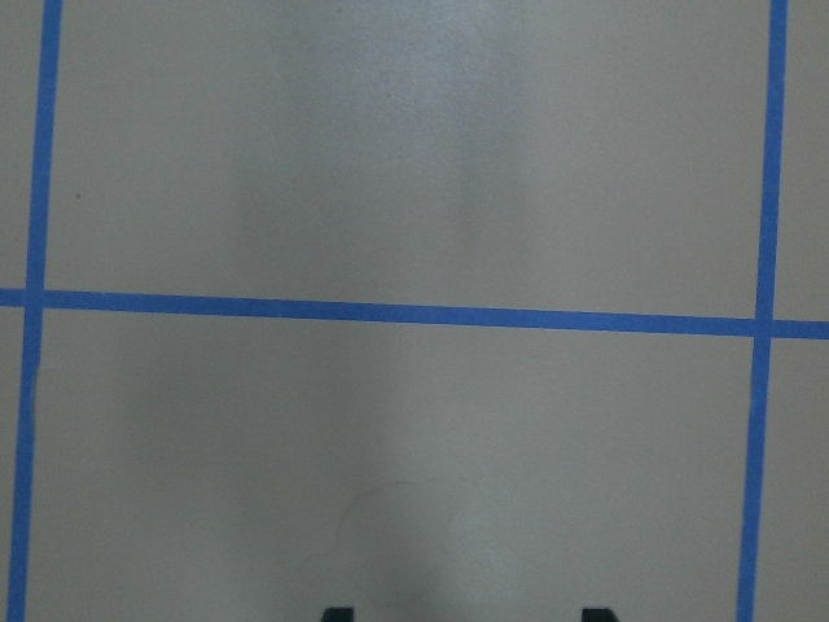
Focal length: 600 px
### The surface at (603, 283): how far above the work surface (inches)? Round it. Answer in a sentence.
Its height is 0 inches.

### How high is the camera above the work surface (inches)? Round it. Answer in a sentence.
It's 13 inches up.

